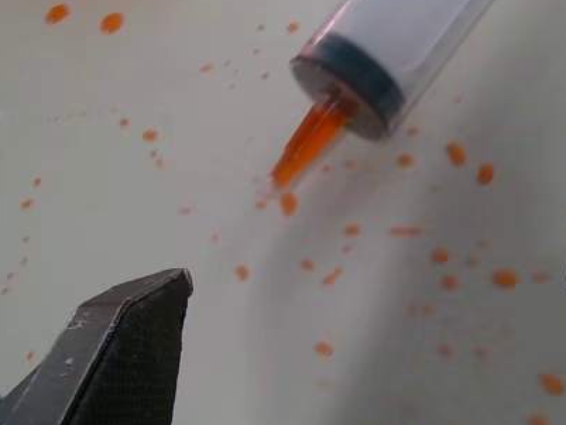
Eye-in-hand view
Of the surface at [129, 364] and the surface at [521, 209], nearest the camera position is the surface at [129, 364].
From where the picture was taken, the surface at [50, 19] is about 26.9 cm away.
The surface at [405, 332] sits deeper in the scene than the surface at [147, 363], by 7.5 cm.
By my estimate, the surface at [292, 340] is 16.6 cm from the camera.
The surface at [288, 212] lies at roughly 18.3 cm from the camera.
Between the surface at [50, 19] and the surface at [129, 364], the distance is 23.8 cm.
